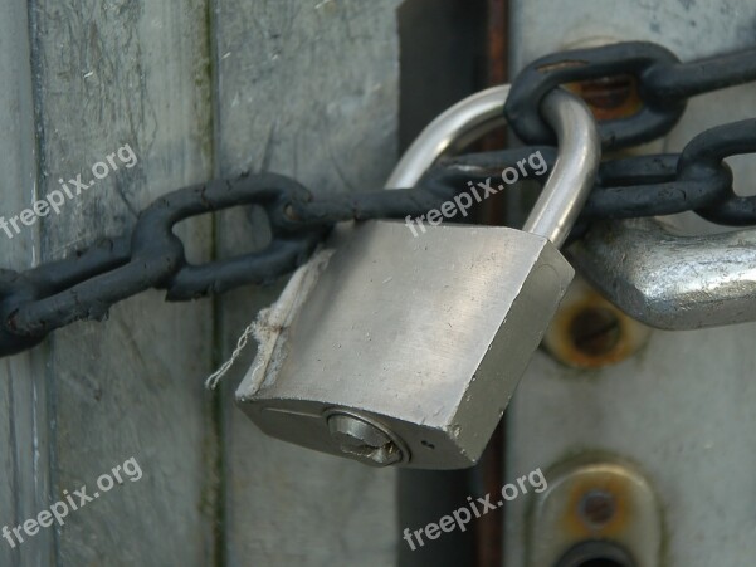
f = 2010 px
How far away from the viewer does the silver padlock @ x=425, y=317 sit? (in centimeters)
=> Approx. 36.0 centimeters.
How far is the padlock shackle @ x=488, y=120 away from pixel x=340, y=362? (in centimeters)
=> Approx. 5.7 centimeters.
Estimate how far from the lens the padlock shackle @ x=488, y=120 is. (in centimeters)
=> Approx. 38.4 centimeters.
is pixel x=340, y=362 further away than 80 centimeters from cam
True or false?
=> False.
